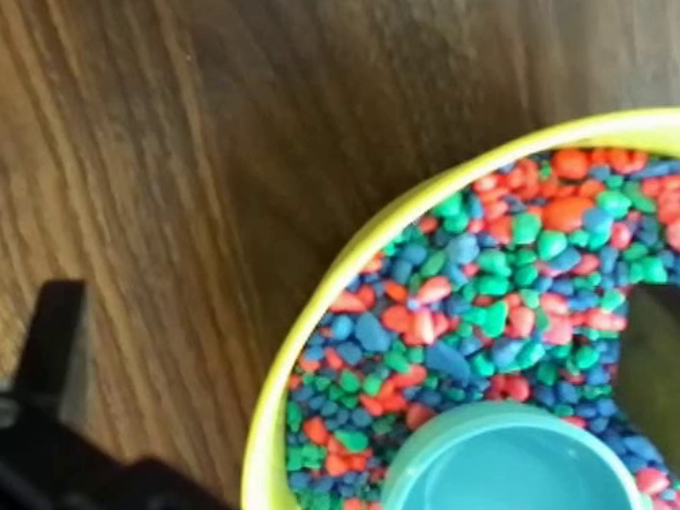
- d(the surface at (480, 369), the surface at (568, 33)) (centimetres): 9.4
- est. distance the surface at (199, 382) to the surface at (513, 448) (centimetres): 9.2
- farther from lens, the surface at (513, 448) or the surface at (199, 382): surface at (199, 382)
